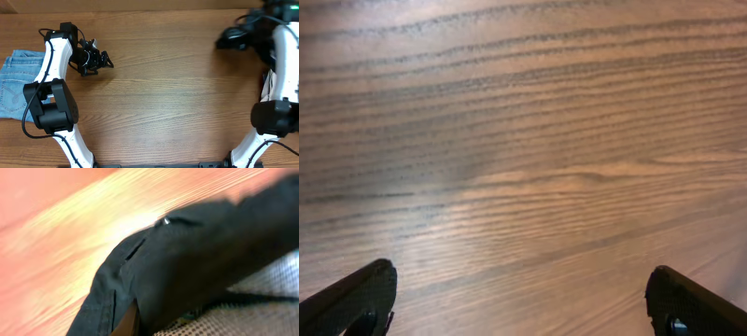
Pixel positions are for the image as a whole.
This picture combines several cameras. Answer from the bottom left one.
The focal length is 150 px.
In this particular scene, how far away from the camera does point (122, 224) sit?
1.221 ft

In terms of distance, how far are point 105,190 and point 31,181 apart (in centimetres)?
21.0

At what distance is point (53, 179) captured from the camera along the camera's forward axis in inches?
15.58

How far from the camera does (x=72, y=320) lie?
1.221ft

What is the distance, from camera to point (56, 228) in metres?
0.397

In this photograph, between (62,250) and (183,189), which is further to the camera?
(62,250)

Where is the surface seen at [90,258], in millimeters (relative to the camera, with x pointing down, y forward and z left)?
(19, 377, 145)

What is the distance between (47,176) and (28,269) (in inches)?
9.94

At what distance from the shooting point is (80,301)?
37.2 cm

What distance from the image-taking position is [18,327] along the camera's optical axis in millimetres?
391

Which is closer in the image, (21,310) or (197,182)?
(197,182)

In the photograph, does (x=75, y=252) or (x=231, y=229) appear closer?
(x=231, y=229)

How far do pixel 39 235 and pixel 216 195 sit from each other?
45.8 cm

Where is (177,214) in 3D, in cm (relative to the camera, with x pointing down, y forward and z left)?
(-8.6, 34.8, -6.7)

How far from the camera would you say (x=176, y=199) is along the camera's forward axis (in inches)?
14.10

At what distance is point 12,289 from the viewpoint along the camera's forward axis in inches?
15.83

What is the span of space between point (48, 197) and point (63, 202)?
39mm
